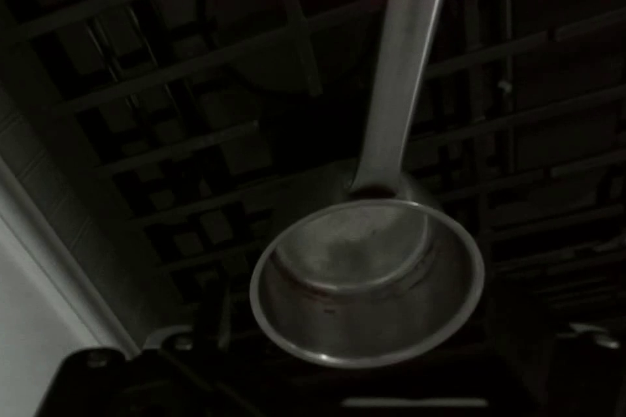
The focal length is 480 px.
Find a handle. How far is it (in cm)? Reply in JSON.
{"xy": [404, 25], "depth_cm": 20.2}
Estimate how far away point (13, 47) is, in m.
0.300
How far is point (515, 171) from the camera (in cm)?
37.1
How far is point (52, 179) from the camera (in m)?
0.479
